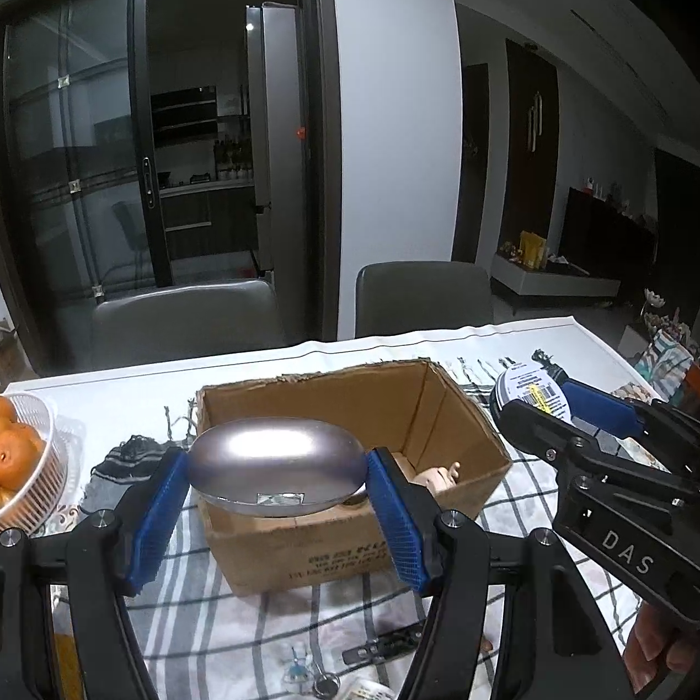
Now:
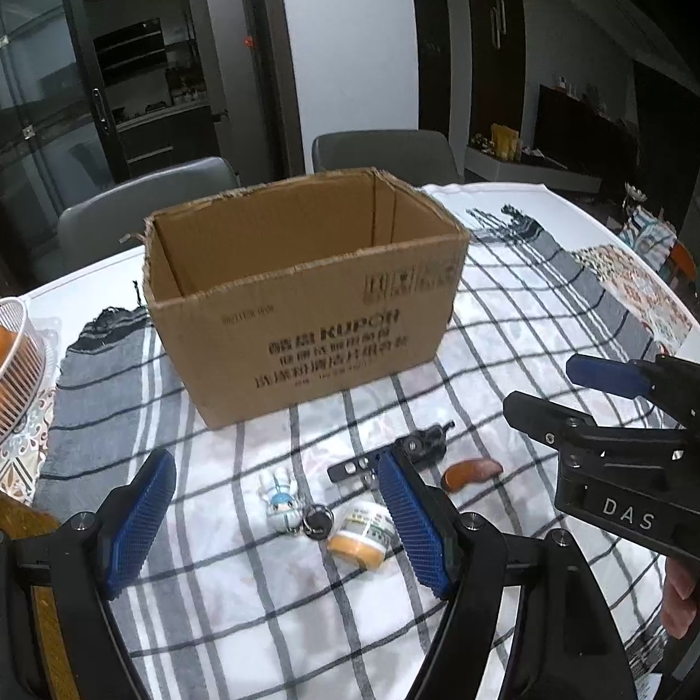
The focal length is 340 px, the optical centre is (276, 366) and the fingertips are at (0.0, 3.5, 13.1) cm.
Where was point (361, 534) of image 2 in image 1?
out of view
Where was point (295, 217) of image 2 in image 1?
[344, 402]
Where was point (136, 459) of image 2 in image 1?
[161, 609]
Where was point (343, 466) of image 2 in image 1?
[356, 651]
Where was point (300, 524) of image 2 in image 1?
[311, 689]
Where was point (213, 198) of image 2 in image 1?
[267, 381]
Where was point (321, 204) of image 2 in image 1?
[370, 391]
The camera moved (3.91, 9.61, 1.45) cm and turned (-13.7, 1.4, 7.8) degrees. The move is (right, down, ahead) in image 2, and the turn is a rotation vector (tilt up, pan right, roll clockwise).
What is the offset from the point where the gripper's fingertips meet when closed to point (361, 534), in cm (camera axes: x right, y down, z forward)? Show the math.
Match in image 1: out of view, so can't triangulate
Depth by eye ~ 19.4 cm
Right of the camera ~ 5.4 cm
Down from the camera ~ 10.8 cm
Offset = (right, down, depth) - fingertips = (5.4, 10.8, 19.4) - (0.0, 3.5, 13.1) = (5.4, 7.3, 6.3) cm
Between the fingers? no
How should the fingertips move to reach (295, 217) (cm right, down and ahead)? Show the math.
Match in image 1: (344, 402)
Lens distortion: too large to triangulate
Depth by eye ~ 31.3 cm
Right of the camera ~ 1.9 cm
Down from the camera ~ -14.8 cm
Offset = (right, down, depth) - fingertips = (1.9, -14.8, 31.3) - (0.0, 3.5, 13.1) = (1.9, -18.3, 18.2) cm
Between the fingers? no
